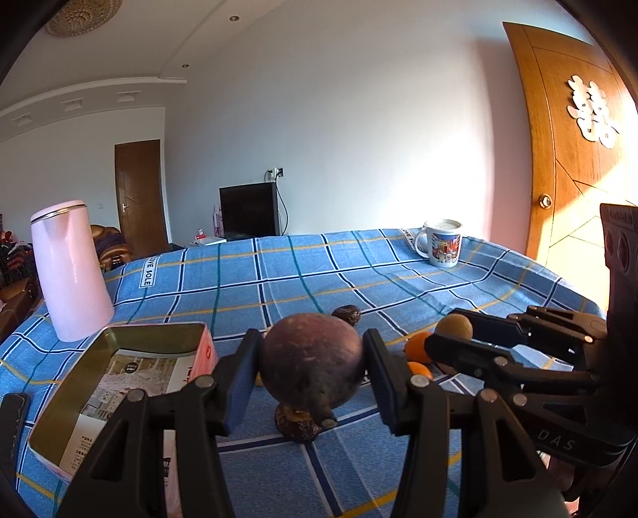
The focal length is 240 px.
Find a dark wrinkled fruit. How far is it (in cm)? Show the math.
Location: (349, 313)
Endpoints: (338, 307), (359, 319)
Span in the image = √((359 - 338)² + (319 - 307)²) = 24 px
Physical span ≈ 3.1 cm
Distance = focal length × physical span / span in the image = 240 × 3.1 / 24 = 31.0 cm
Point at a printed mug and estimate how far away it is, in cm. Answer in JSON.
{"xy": [444, 234], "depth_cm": 47.7}
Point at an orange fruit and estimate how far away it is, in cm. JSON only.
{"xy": [415, 353], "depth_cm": 22.7}
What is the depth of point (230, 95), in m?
1.918
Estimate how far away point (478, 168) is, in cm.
92.6
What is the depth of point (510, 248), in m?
0.899
